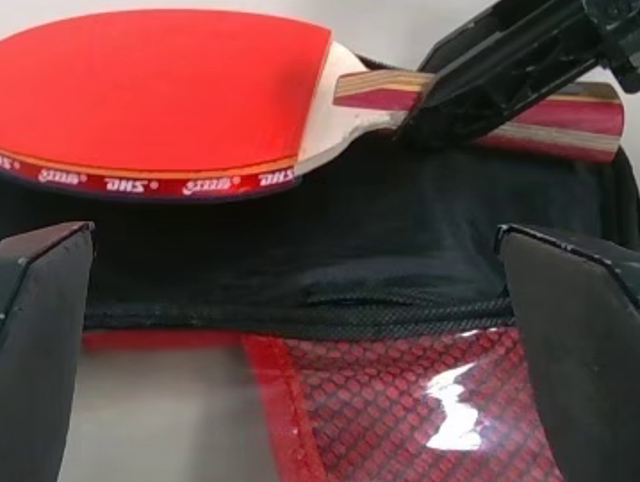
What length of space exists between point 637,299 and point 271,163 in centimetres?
14.8

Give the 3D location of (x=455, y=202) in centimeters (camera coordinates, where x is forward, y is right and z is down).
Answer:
(25.1, 4.6, -1.4)

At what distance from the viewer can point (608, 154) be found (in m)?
0.257

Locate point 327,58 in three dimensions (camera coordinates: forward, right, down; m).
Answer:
(0.264, 0.003, -0.069)

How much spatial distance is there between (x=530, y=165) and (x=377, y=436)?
4.86 inches

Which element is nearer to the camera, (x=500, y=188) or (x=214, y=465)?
(x=214, y=465)

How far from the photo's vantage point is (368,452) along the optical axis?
18.3cm

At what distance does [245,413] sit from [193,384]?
1.8 centimetres

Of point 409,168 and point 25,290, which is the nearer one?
point 25,290

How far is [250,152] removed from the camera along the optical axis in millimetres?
216

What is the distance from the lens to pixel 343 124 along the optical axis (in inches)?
9.12

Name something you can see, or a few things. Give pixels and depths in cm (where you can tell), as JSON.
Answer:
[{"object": "paddle", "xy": [138, 104], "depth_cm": 23.2}, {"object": "case", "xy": [259, 265]}]

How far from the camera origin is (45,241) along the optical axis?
85 mm

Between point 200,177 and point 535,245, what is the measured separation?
12.5 cm

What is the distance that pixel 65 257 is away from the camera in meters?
0.088

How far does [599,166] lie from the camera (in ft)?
0.855

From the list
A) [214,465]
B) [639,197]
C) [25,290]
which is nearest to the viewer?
[25,290]

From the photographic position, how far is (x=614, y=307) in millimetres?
78
